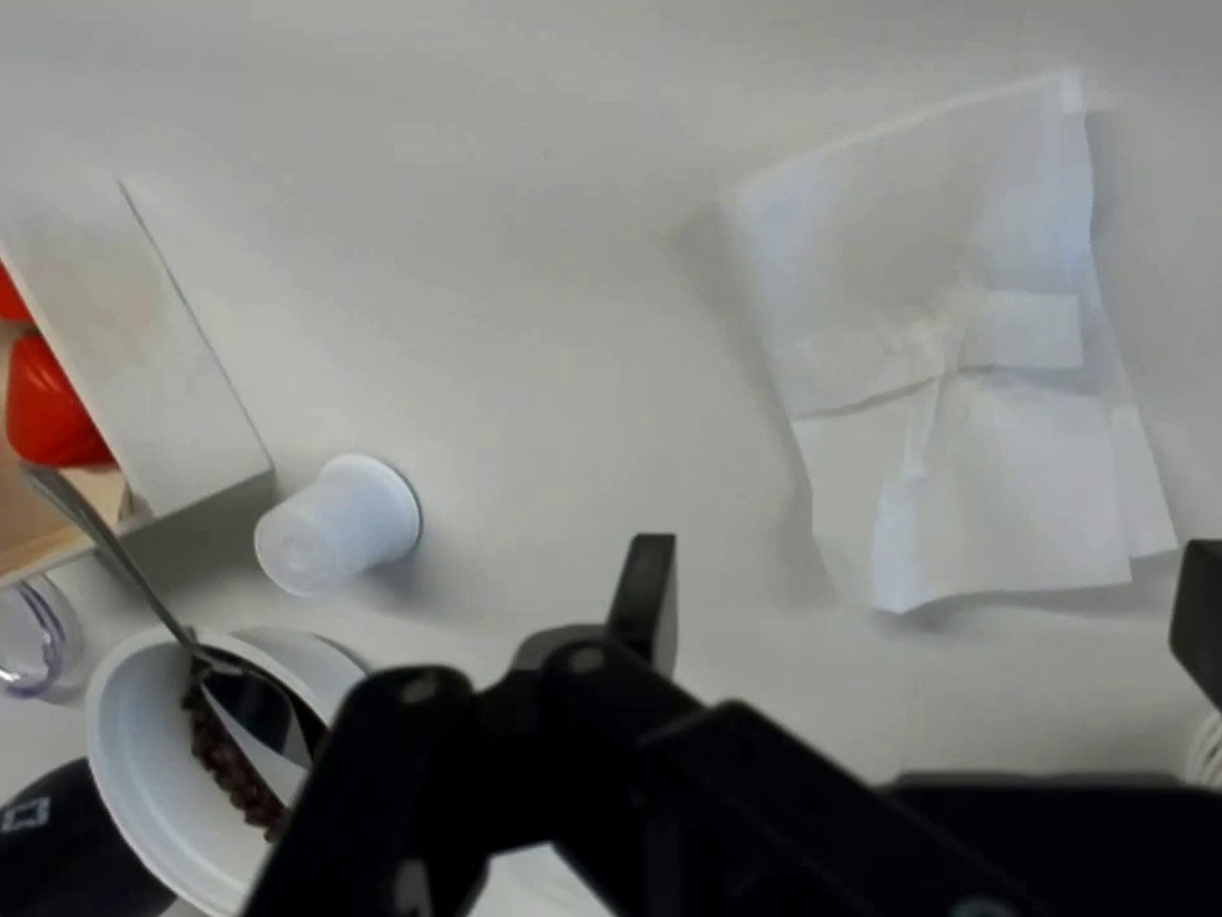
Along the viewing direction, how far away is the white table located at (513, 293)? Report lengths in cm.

35.3 centimetres.

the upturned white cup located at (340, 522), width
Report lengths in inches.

1.7 inches.

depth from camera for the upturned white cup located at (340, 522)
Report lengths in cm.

36.3 centimetres.

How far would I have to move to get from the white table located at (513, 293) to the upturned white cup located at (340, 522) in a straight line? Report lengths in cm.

11.2 centimetres.

